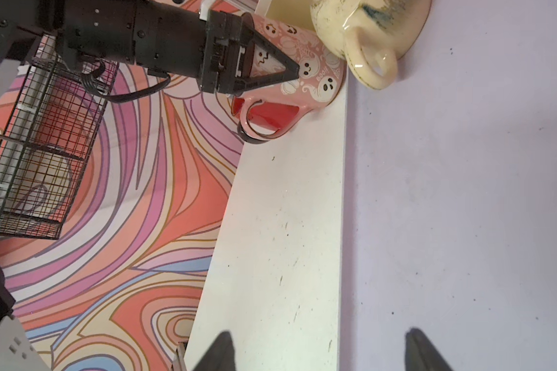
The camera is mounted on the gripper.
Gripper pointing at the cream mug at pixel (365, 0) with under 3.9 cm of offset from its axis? no
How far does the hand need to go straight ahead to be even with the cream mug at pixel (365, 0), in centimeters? 23.1 cm
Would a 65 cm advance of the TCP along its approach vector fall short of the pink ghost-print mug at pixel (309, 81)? no
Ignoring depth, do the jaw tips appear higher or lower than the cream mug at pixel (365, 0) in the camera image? lower
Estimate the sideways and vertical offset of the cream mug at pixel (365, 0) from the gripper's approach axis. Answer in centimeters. right: 4.6 cm, then up: 7.6 cm
